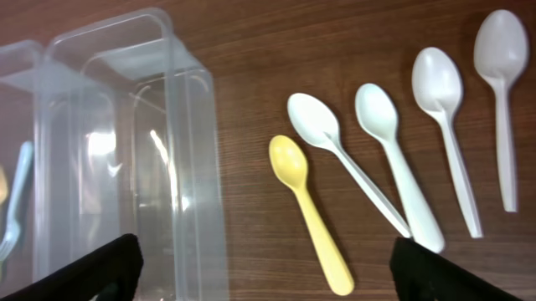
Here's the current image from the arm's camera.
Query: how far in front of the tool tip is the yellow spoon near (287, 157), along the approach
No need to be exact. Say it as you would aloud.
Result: Seventeen centimetres.
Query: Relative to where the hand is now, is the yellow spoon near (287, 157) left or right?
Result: Right.
